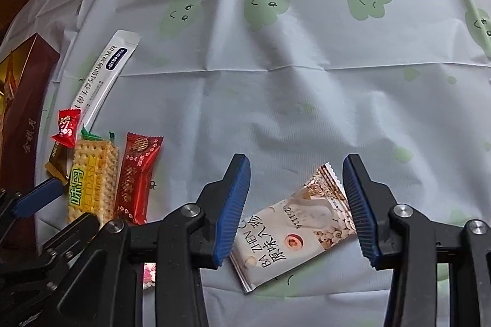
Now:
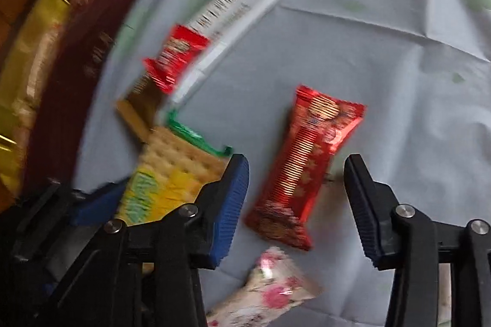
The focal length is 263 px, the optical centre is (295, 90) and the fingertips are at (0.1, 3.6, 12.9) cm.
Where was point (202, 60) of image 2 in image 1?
[83, 125]
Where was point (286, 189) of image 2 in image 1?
[124, 198]
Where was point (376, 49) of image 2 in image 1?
[174, 90]
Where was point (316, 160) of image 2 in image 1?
[134, 177]
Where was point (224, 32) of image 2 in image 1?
[91, 103]
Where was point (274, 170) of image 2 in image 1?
[118, 188]
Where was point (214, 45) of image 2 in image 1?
[87, 114]
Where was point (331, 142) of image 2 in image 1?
[141, 165]
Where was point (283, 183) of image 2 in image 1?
[122, 194]
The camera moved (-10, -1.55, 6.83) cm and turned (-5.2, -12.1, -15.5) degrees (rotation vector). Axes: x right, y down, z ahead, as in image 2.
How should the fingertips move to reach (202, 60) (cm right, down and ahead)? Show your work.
In image 1: (83, 125)
Lens distortion: too large to triangulate
Estimated depth ≈ 15.9 cm
Right of the camera ≈ -5.9 cm
Down from the camera ≈ -1.9 cm
From the fingertips = (right, down, depth) − fingertips = (-5.9, -1.9, 15.9) − (0.1, 3.6, 12.9) = (-6.0, -5.5, 3.0) cm
Between the fingers? no
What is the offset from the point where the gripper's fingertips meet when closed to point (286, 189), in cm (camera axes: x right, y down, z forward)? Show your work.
In image 1: (124, 198)
Lens distortion: too large to triangulate
Estimated depth ≈ 11.3 cm
Right of the camera ≈ -0.4 cm
Down from the camera ≈ 4.5 cm
From the fingertips = (right, down, depth) − fingertips = (-0.4, 4.5, 11.3) − (0.1, 3.6, 12.9) = (-0.5, 0.9, -1.6) cm
Between the fingers? yes
